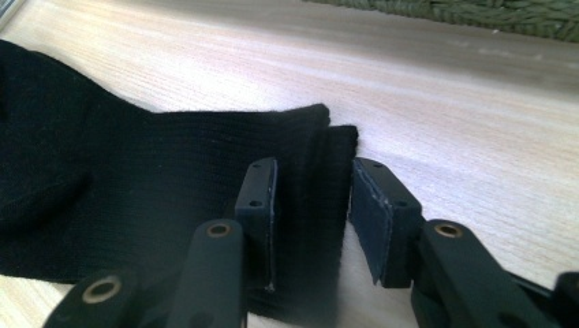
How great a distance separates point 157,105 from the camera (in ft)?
0.518

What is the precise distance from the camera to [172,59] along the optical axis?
6.56 inches

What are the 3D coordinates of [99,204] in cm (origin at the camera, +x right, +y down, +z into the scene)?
(-8.2, 1.8, 12.7)

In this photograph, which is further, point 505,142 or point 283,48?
point 283,48

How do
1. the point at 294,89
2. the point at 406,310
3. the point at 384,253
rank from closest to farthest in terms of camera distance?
the point at 384,253 < the point at 406,310 < the point at 294,89

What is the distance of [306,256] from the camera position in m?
0.090

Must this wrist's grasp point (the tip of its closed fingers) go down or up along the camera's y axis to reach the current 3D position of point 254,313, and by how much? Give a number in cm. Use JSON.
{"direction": "down", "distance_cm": 3.9}

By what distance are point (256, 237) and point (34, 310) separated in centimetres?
13.4

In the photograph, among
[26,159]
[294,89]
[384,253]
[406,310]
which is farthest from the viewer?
[26,159]

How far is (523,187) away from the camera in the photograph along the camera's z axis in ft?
0.328

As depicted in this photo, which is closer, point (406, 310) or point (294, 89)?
point (406, 310)

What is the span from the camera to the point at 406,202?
70mm

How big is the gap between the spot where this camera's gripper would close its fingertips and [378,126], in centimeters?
3.6

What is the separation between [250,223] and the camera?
0.070 meters

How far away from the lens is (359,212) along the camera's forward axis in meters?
0.086

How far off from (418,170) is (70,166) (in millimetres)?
160

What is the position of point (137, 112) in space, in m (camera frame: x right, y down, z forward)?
(-0.077, -0.025, 0.150)

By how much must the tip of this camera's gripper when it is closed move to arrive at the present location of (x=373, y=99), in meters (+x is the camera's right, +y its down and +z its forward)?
(0.027, -0.034, 0.013)

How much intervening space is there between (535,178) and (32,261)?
20.0 cm

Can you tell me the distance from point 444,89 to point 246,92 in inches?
3.44

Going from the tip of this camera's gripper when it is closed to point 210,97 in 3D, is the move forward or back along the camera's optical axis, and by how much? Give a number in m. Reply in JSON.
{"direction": "forward", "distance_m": 0.037}

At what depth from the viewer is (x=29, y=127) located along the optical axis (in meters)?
0.168

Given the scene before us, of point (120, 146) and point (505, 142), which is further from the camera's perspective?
point (120, 146)

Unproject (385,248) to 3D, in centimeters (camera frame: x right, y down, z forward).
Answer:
(2.3, 2.0, 7.1)

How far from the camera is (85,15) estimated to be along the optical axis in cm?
20.5

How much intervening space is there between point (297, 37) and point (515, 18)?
0.090 metres

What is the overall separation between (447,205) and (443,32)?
0.248 feet
